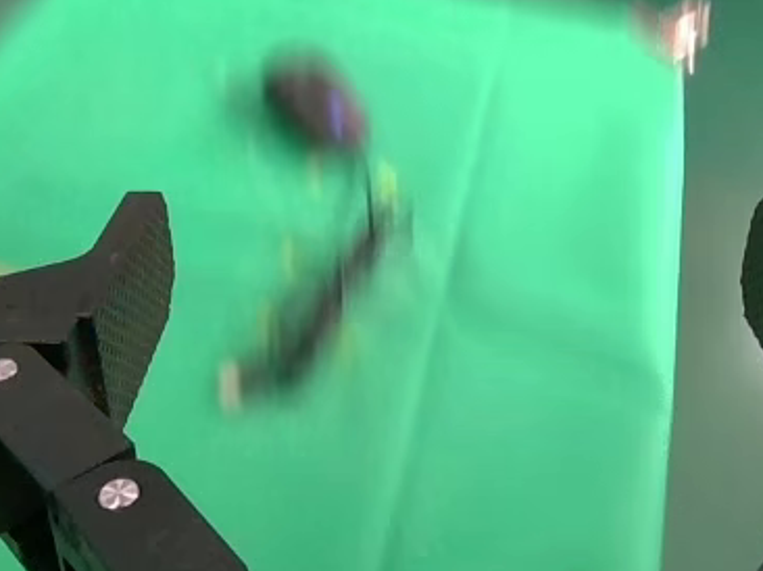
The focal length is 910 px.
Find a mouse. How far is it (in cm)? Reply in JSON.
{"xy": [311, 103], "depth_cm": 62.0}
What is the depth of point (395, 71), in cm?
66.3
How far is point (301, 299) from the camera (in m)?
0.54
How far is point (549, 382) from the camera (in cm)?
51.2
